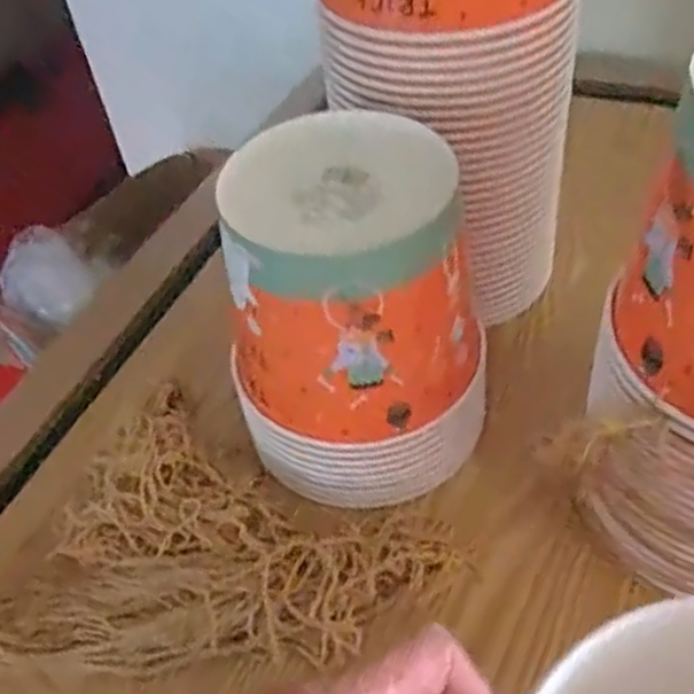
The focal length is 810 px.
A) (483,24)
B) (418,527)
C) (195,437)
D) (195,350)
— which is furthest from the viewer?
(195,350)

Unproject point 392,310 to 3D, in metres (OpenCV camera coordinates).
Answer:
(0.024, -0.019, 0.415)

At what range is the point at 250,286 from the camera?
422 millimetres

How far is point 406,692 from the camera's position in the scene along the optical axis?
234mm

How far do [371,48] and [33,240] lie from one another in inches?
28.62

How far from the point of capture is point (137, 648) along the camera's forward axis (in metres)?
0.455

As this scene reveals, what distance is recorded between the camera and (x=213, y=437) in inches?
21.99

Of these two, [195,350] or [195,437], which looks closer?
[195,437]

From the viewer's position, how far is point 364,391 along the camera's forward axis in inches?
17.46

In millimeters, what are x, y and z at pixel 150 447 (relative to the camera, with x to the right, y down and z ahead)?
(-126, 65, 520)

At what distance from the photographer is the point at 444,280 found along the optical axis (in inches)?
16.77

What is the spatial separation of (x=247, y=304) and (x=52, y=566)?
0.206 m

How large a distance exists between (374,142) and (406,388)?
5.39 inches

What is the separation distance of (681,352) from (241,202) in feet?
0.753

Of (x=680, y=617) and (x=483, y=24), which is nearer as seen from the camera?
(x=680, y=617)

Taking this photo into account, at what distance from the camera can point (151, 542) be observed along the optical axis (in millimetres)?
478

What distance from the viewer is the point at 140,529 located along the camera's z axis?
1.582ft

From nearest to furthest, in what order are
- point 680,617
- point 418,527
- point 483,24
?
point 680,617, point 483,24, point 418,527

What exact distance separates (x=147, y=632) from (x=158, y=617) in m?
0.010

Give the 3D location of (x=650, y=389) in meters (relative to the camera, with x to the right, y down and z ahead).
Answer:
(0.142, 0.020, 0.376)

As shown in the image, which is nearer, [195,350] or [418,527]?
[418,527]

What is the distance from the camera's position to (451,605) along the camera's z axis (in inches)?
18.40
